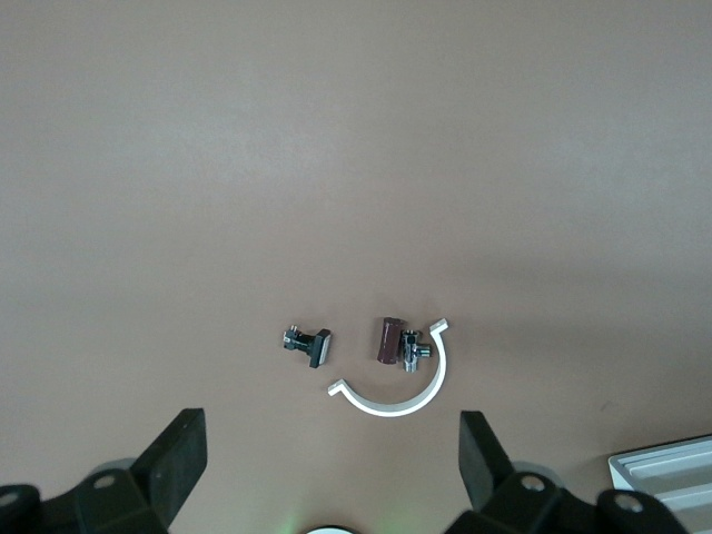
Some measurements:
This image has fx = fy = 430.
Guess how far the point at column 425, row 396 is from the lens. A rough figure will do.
about 24 inches
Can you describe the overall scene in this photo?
A few small objects, including a white curved piece, a dark brown piece and two dark fittings with shiny metallic-looking parts, lie on a plain beige-grey surface. Two black gripper fingers reach in from the bottom edge. Part of a pale grey or white tray-like object shows at the lower right.
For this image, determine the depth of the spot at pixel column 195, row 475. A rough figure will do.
about 6 inches
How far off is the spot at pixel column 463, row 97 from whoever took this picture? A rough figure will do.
about 22 inches
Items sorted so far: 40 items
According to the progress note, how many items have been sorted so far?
40 items
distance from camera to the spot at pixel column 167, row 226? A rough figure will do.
about 24 inches
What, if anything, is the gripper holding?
Nothing
